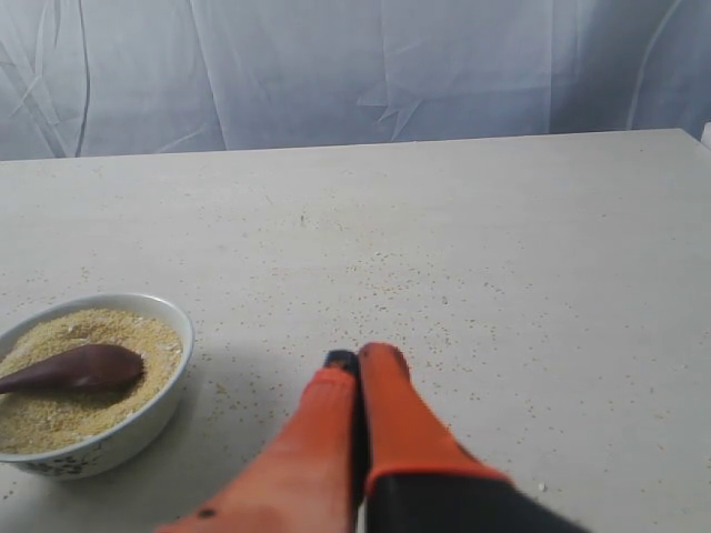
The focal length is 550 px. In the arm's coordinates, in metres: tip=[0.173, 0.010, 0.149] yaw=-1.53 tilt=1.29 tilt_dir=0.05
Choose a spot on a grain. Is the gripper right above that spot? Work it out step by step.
Grain: at (38, 421)
Where the gripper would land: below the image
Error right in the image ≈ -0.175 m
Error up in the image ≈ 0.108 m
Image right, in the arm's axes = (cos(yaw), sin(yaw)) = (cos(-1.53), sin(-1.53)) = (0.041, -0.999)
Image up, in the arm's axes = (-sin(yaw), cos(yaw)) = (0.999, 0.041)
Move = error right × image right + error up × image up = -0.175 × (0.041, -0.999) + 0.108 × (0.999, 0.041) = (0.101, 0.179) m
New position = tip + move = (0.173, 0.010) + (0.101, 0.179) = (0.274, 0.189) m
Length of the move = √(0.101² + 0.179²) = 0.206 m
Lined up (within 0.02 m)? 0.206 ≥ 0.02, so no
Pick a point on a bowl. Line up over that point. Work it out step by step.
Bowl: at (104, 450)
Where the gripper would land: below the image
Error right in the image ≈ -0.128 m
Error up in the image ≈ 0.085 m
Image right, in the arm's axes = (cos(yaw), sin(yaw)) = (cos(-1.53), sin(-1.53)) = (0.041, -0.999)
Image up, in the arm's axes = (-sin(yaw), cos(yaw)) = (0.999, 0.041)
Move = error right × image right + error up × image up = -0.128 × (0.041, -0.999) + 0.085 × (0.999, 0.041) = (0.080, 0.131) m
New position = tip + move = (0.173, 0.010) + (0.080, 0.131) = (0.253, 0.141) m
Length of the move = √(0.080² + 0.131²) = 0.153 m
Lined up to begin with (within 0.02 m)? 0.153 ≥ 0.02, so no
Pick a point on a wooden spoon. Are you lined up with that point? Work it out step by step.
Wooden spoon: at (90, 366)
Where the gripper would land: below the image
Error right in the image ≈ -0.152 m
Error up in the image ≈ 0.134 m
Image right, in the arm's axes = (cos(yaw), sin(yaw)) = (cos(-1.53), sin(-1.53)) = (0.041, -0.999)
Image up, in the arm's axes = (-sin(yaw), cos(yaw)) = (0.999, 0.041)
Move = error right × image right + error up × image up = -0.152 × (0.041, -0.999) + 0.134 × (0.999, 0.041) = (0.128, 0.157) m
New position = tip + move = (0.173, 0.010) + (0.128, 0.157) = (0.301, 0.167) m
Length of the move = √(0.128² + 0.157²) = 0.203 m
Lined up (within 0.02 m)? 0.203 ≥ 0.02, so no
